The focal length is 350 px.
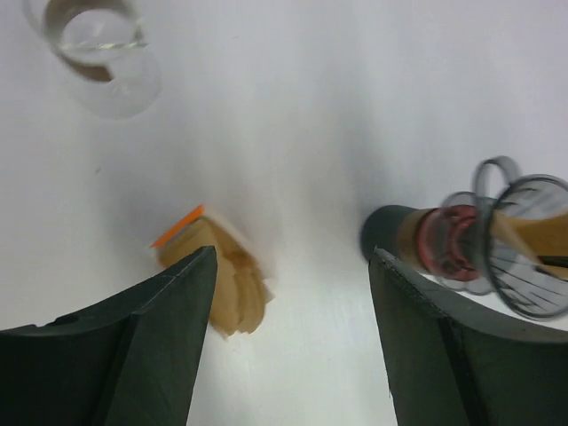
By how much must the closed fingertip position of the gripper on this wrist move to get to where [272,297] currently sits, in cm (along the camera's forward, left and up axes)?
(25.5, 2.0, -7.9)

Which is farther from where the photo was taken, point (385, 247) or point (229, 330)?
point (385, 247)

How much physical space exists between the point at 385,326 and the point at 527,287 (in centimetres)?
18.2

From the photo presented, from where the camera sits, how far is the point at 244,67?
41.2 cm

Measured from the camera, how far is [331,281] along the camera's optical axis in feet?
1.390

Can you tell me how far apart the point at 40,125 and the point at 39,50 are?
8.0cm

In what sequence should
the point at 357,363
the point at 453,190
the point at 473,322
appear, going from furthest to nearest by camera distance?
the point at 453,190 → the point at 357,363 → the point at 473,322

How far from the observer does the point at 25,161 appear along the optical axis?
350 mm

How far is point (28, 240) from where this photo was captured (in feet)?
1.138

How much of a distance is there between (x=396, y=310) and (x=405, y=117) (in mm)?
405

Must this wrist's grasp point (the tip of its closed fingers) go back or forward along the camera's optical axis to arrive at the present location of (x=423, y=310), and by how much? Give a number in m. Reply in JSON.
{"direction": "back", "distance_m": 0.063}

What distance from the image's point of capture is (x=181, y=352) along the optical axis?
0.107 m

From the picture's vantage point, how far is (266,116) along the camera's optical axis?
41.6 centimetres

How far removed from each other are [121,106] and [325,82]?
0.794ft

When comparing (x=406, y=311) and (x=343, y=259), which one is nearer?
(x=406, y=311)

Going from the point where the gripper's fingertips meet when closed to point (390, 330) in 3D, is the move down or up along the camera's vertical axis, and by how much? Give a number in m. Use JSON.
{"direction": "down", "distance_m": 0.020}

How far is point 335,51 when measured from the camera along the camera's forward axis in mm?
443

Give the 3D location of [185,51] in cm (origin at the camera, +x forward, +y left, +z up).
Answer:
(39.6, 11.8, 18.6)

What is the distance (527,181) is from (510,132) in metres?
0.318

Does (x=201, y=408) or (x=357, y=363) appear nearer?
(x=201, y=408)

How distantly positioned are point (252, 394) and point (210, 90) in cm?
35.3

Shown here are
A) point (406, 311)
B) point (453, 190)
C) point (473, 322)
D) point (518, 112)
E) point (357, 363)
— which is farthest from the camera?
point (518, 112)

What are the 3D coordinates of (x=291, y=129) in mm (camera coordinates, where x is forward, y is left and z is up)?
(422, -4, 103)

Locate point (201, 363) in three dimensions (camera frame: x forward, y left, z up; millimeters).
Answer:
(381, 97, -166)

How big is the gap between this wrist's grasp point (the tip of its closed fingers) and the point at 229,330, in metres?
0.233

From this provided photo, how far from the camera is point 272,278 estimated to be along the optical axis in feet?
1.333

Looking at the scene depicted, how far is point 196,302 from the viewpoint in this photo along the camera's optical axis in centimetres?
12.3
